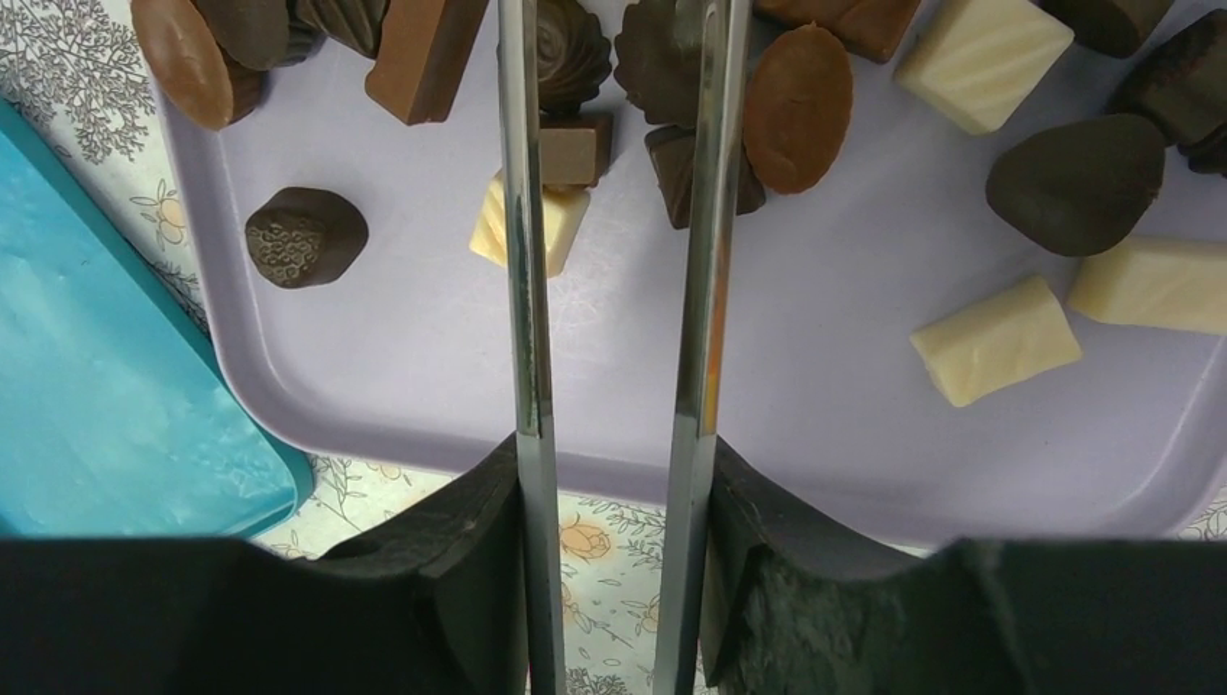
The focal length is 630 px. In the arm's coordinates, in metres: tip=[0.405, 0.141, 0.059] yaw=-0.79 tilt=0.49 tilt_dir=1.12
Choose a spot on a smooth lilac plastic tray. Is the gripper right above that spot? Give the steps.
Smooth lilac plastic tray: pixel (363, 358)
Going straight down, the gripper lands at: (646, 349)
Error right in the picture ~ -0.099 m
Error up in the picture ~ -0.010 m
Picture right, in the arm's axes = (cos(yaw), sin(yaw)) = (cos(-0.79), sin(-0.79)) = (0.704, -0.710)
Picture up, in the arm's axes = (-sin(yaw), cos(yaw)) = (0.710, 0.704)
Move = error right * picture right + error up * picture up = -0.099 * (0.704, -0.710) + (-0.010) * (0.710, 0.704) = (-0.077, 0.063) m
New position = tip + move = (0.405, 0.141) + (-0.077, 0.063) = (0.328, 0.204) m
Length of the move = sqrt((-0.077)**2 + 0.063**2) = 0.099 m
Lined up (within 0.02 m)? 0.099 >= 0.02, so no
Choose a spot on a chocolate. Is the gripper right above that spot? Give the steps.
Chocolate: pixel (1075, 181)
Going straight down, the gripper lands at: (646, 349)
Error right in the picture ~ 0.098 m
Error up in the picture ~ 0.056 m
Picture right, in the arm's axes = (cos(yaw), sin(yaw)) = (cos(-0.79), sin(-0.79)) = (0.704, -0.710)
Picture up, in the arm's axes = (-sin(yaw), cos(yaw)) = (0.710, 0.704)
Move = error right * picture right + error up * picture up = 0.098 * (0.704, -0.710) + 0.056 * (0.710, 0.704) = (0.109, -0.030) m
New position = tip + move = (0.405, 0.141) + (0.109, -0.030) = (0.514, 0.111) m
Length of the move = sqrt(0.109**2 + (-0.030)**2) = 0.113 m
Lined up (within 0.02 m)? 0.113 >= 0.02, so no
